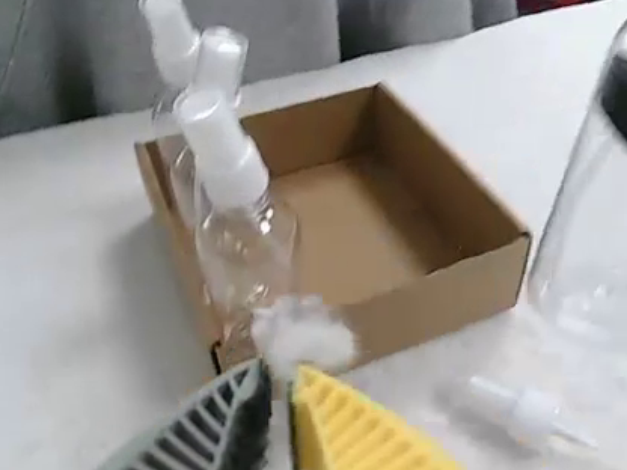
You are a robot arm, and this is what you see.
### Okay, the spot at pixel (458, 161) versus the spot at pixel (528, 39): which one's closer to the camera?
spot at pixel (458, 161)

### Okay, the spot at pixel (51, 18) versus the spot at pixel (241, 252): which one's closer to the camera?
spot at pixel (241, 252)

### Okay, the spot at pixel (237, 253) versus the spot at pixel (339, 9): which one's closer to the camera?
spot at pixel (237, 253)

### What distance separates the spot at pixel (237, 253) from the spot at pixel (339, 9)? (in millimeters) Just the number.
340

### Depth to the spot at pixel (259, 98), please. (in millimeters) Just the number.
496

